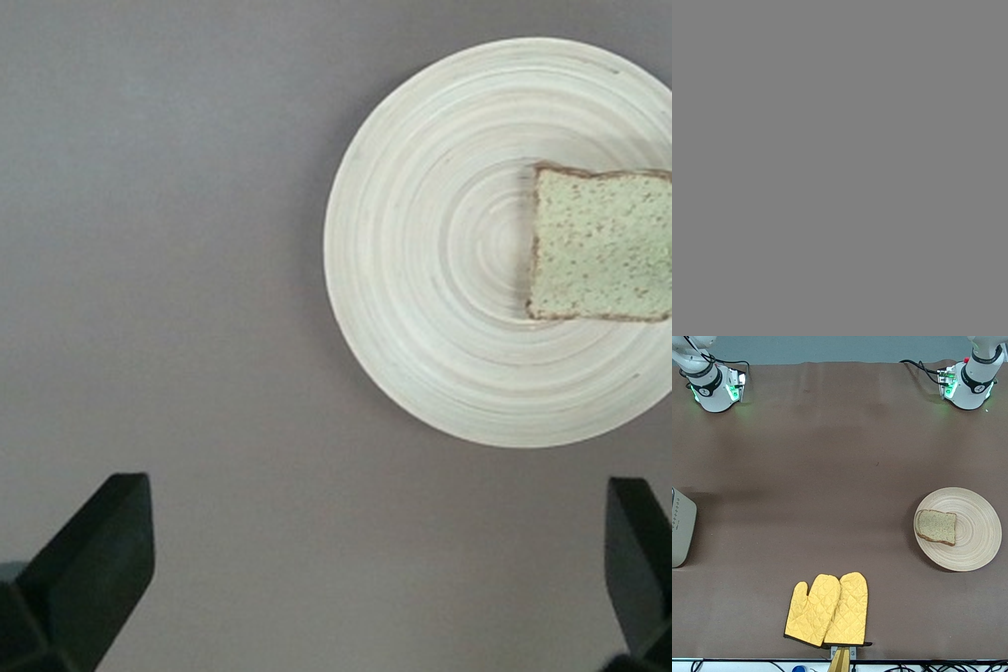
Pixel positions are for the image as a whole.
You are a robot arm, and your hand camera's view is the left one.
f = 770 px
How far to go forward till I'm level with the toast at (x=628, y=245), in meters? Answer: 0.40 m
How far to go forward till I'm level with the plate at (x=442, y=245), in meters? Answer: 0.43 m
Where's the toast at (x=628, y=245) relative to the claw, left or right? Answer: Right
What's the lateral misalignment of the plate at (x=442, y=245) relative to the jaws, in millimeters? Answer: Right: 21 mm
